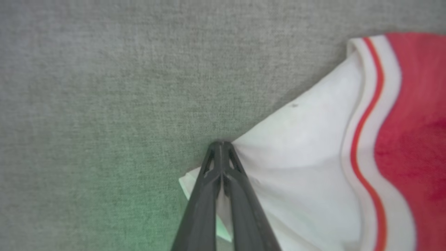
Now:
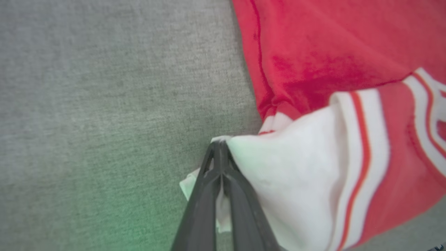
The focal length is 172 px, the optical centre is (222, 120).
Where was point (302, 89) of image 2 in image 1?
out of view
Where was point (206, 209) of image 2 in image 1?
on the gripper
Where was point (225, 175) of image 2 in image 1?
on the gripper
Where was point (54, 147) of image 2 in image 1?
out of view
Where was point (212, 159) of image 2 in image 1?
on the gripper
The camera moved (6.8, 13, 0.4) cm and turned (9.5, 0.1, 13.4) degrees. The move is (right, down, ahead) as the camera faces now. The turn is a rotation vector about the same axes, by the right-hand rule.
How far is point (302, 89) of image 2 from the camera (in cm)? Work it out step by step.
Same point in image 1: out of view, so can't triangulate
Depth ~ 9.9 cm
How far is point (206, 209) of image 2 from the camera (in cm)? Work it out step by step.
Same point in image 1: it moves with the camera, so can't triangulate
Depth ~ 6.0 cm
